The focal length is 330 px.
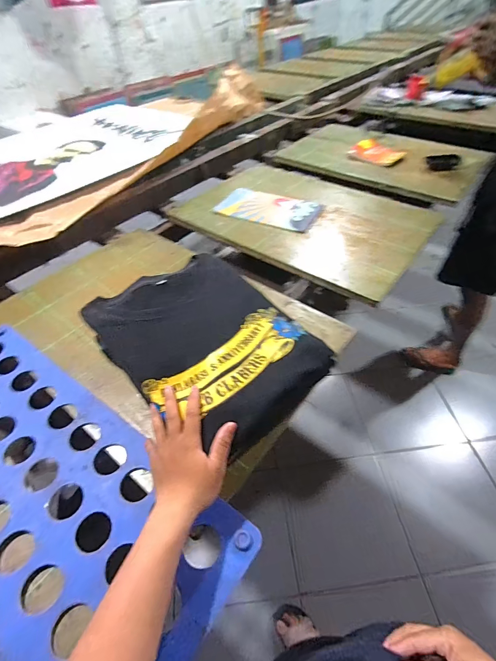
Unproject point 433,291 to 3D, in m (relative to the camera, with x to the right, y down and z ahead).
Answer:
(1.020, -0.215, 1.807)

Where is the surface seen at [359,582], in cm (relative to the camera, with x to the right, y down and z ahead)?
(40.7, 92.2, 119.9)

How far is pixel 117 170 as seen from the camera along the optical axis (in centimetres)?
102.2

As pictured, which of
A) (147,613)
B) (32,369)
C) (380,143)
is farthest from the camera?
(380,143)

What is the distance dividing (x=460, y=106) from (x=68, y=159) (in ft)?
5.04

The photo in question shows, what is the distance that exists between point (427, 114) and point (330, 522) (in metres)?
1.79

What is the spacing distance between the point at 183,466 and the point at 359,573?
4.038 ft

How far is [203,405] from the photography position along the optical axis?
1.310 feet

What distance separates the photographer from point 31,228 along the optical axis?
2.418 ft

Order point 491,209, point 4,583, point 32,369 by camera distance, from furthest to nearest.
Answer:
1. point 491,209
2. point 32,369
3. point 4,583

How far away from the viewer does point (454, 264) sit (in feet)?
3.74

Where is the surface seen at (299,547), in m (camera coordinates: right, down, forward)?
(0.206, 0.866, 1.310)

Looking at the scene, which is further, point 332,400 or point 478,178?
point 332,400

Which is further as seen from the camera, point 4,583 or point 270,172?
point 270,172

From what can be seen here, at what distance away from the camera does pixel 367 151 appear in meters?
1.09

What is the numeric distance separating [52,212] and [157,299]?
49.6 cm

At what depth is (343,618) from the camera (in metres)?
1.18

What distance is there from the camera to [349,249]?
28.57 inches

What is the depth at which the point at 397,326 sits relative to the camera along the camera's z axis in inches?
68.31

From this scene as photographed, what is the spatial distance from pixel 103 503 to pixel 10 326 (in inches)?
15.48

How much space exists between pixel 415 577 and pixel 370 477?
318 mm

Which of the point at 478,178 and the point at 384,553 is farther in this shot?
the point at 384,553

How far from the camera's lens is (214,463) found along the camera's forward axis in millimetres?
357
